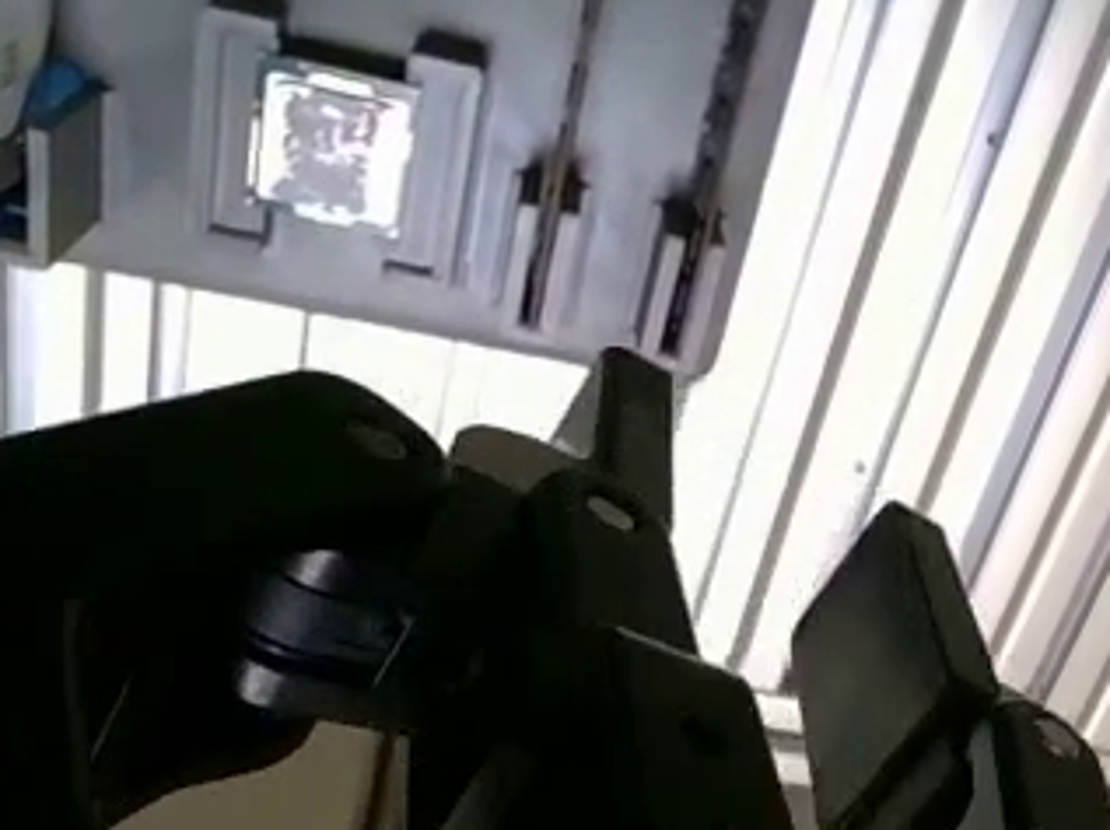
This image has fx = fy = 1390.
* **the processor chip est. width:** 3.5 centimeters.
* **viewer distance to the processor chip:** 32.6 centimeters.
